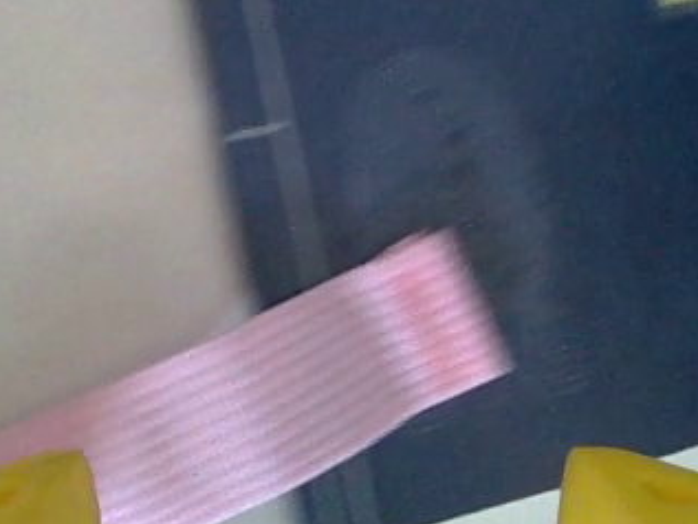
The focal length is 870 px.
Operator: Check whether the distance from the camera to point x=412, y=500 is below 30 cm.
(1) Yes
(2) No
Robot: (1)
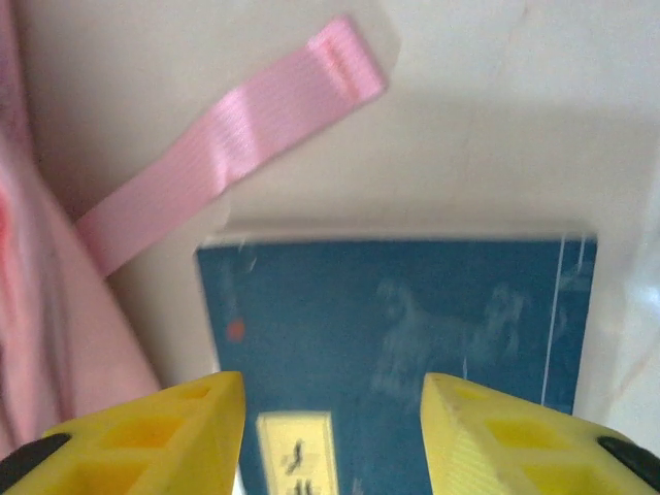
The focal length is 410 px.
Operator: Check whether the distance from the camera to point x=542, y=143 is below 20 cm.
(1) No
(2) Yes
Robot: (2)
